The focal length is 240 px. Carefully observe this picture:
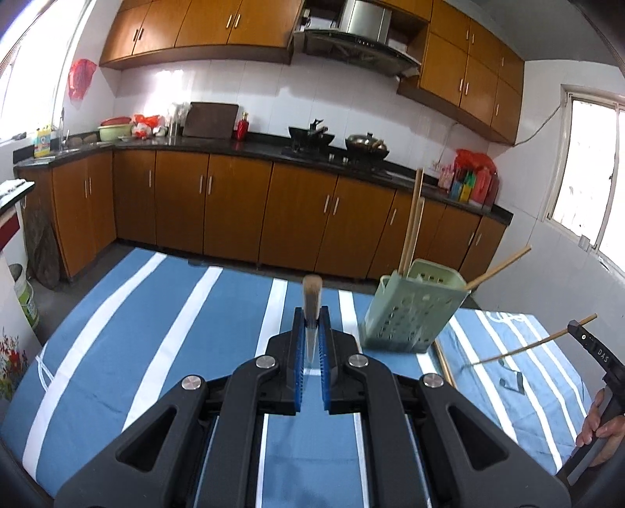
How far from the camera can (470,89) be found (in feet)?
3.981

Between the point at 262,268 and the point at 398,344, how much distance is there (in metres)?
1.347

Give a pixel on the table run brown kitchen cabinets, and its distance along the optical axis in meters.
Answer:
(234, 206), 1.368 meters

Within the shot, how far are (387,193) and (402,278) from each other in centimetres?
122.9

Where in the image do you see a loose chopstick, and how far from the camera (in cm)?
(445, 363), 33.9 cm

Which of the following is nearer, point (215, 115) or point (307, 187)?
point (307, 187)

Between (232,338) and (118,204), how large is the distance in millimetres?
1634

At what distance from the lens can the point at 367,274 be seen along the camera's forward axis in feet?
5.501

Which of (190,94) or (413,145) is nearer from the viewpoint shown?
(190,94)

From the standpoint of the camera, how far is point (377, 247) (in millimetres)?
1572

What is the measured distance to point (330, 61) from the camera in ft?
4.684

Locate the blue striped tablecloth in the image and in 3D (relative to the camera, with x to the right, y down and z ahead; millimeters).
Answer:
[156,312], at (-240, 91, 308)

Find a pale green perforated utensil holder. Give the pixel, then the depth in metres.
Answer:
(413, 308), 0.315 metres

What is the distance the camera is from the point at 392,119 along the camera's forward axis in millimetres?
1672

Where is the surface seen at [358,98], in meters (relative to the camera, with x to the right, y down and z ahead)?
(0.369, -1.217, 1.586)

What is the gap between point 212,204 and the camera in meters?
1.344

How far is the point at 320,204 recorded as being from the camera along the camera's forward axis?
1.403m

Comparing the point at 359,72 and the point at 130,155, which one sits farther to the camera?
the point at 359,72

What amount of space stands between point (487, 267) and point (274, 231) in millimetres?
1836

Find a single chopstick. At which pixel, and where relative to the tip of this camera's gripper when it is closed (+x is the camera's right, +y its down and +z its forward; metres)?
(311,291), offset (0.000, -0.018, -0.023)

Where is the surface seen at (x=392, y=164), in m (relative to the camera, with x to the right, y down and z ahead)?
(0.675, -0.748, 1.846)

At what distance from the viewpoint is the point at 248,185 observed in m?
1.312
